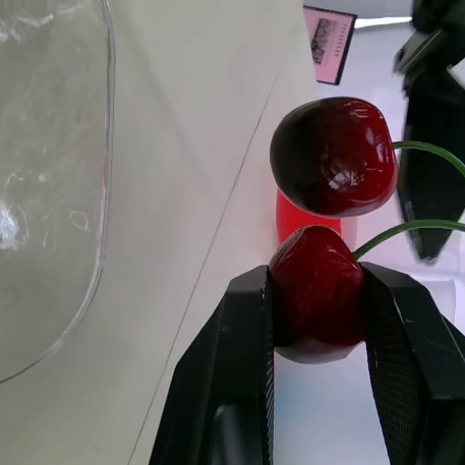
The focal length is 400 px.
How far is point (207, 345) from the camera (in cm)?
6.8
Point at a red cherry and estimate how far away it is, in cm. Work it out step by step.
Pixel: (332, 152)
Opposite edges: (274, 173), (392, 144)
Size in the image = √((392 − 274)² + (173 − 144)²) = 122 px
Real size ≈ 3.0 cm
Distance from the camera = focal length × real size / size in the image = 400 × 3.0 / 122 = 9.8 cm
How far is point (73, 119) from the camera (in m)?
0.221
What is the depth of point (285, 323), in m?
0.089
